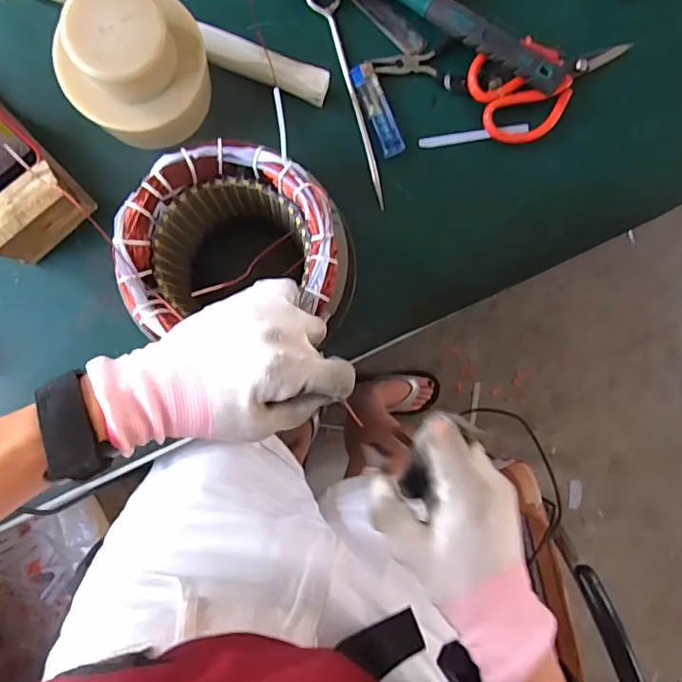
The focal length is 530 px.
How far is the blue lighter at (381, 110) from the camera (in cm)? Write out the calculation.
Opposite edges: (358, 64), (397, 156)
True size across the line of sight: about 9.4 cm
Size in pixels = sqrt((397 - 358)^2 + (156 - 64)^2) = 100 px
Depth = focal length * true size / size in pixels = 530 * 9.4 / 100 = 49.8 cm
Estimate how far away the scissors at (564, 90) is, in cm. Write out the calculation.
Opposite edges: (473, 98), (631, 45)
True size across the line of sight: about 16.0 cm
Size in pixels = sqrt((631 - 473)^2 + (98 - 45)^2) = 167 px
Depth = focal length * true size / size in pixels = 530 * 16.0 / 167 = 50.8 cm
